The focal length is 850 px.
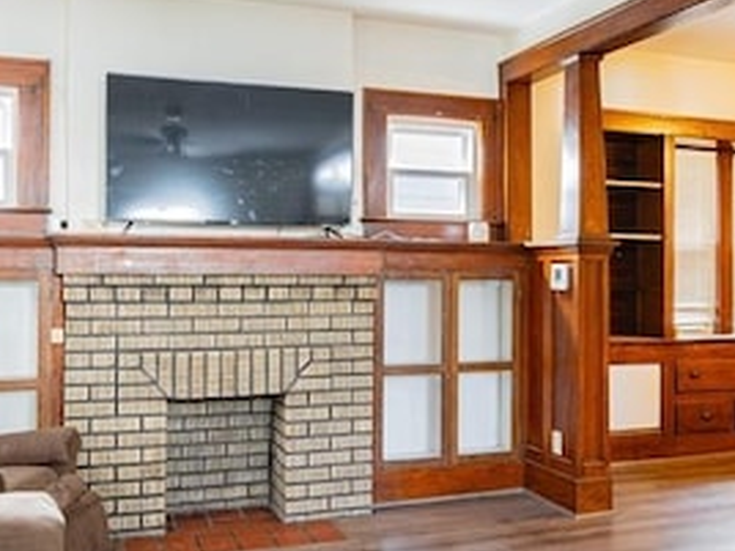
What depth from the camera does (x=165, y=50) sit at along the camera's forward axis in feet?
13.9

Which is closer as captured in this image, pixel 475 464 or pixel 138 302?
pixel 138 302

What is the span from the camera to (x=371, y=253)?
4.24 meters

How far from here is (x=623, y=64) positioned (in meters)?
5.36

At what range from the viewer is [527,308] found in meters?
4.79

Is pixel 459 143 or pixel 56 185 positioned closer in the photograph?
pixel 56 185

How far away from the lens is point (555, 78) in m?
5.06

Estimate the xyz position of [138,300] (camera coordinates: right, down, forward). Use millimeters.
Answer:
(-1048, 113, 3947)

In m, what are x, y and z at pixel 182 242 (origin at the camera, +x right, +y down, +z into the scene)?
(-0.84, -0.15, 3.91)

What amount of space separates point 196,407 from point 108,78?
1659 millimetres

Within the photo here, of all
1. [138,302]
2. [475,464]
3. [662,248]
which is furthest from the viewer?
[662,248]

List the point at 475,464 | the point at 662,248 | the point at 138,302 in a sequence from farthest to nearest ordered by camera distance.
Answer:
the point at 662,248 → the point at 475,464 → the point at 138,302

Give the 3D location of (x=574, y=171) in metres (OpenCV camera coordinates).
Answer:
(1.07, -0.54, 4.37)

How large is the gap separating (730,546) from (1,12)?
4.15 meters

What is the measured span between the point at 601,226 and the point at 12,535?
3.29m

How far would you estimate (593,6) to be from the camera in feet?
13.7

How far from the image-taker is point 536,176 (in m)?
5.09

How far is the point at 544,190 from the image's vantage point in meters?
5.10

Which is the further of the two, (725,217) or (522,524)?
(725,217)

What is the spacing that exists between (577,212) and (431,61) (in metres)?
1.22

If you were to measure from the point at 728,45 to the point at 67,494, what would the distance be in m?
4.45

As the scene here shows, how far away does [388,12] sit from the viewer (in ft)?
14.9

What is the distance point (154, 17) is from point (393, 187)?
151 cm
